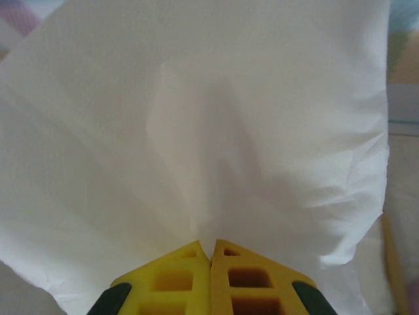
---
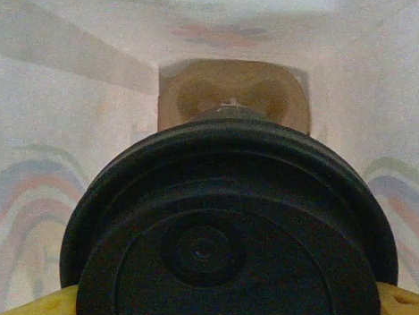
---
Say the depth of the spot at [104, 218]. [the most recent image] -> ~81 mm
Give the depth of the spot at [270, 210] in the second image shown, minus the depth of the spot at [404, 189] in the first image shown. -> -301 mm
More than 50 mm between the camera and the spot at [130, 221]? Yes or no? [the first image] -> yes
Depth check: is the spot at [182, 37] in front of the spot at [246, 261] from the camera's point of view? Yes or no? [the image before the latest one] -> no
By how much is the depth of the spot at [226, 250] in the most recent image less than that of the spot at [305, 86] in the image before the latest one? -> 27 mm
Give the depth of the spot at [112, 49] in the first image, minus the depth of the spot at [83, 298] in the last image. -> 28 mm
